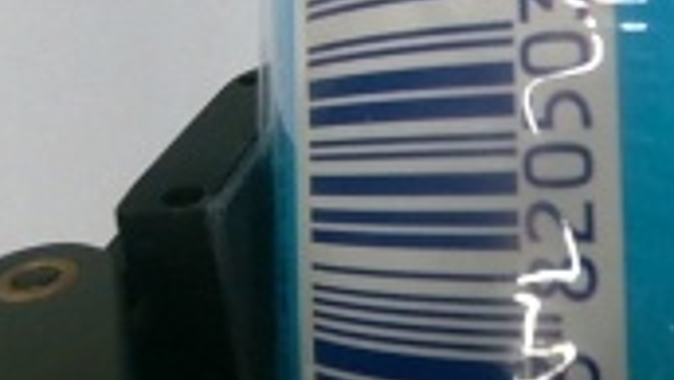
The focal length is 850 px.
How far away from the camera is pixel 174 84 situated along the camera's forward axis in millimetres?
233

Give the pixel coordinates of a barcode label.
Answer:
(460, 256)

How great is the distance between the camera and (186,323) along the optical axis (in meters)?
0.081

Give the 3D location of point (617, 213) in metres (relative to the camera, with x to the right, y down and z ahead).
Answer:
(0.019, 0.002, 0.057)

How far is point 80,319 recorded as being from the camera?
7.4 centimetres

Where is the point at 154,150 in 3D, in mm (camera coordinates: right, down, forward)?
(-45, -10, 232)

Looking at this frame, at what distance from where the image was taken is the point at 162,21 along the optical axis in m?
0.235

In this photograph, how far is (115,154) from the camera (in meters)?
0.233

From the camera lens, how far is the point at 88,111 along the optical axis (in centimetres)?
23.5

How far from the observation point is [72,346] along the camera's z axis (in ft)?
0.233

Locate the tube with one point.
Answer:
(609, 139)

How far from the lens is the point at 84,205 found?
0.233m
